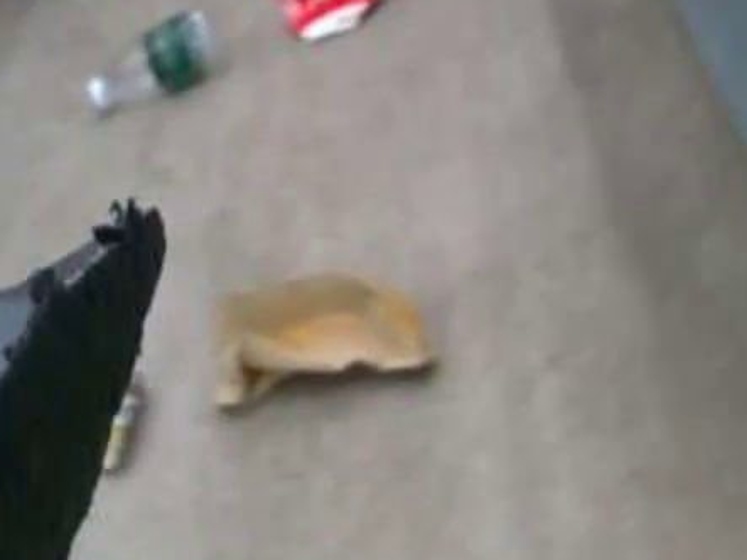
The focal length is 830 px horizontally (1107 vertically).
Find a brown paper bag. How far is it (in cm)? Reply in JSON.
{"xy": [333, 321], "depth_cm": 66.0}
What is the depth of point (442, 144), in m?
0.843
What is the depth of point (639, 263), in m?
0.675
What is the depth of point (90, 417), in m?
0.097
